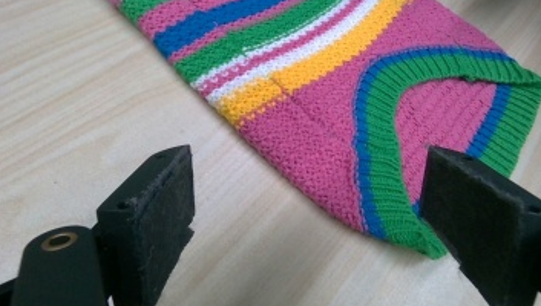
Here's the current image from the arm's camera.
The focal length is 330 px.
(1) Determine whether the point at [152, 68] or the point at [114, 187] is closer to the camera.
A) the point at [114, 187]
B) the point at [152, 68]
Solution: A)
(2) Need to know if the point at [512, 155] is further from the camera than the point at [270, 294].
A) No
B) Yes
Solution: B)
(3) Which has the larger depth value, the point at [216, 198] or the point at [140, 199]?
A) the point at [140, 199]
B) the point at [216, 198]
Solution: B)
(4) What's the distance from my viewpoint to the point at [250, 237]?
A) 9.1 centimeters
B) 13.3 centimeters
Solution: B)
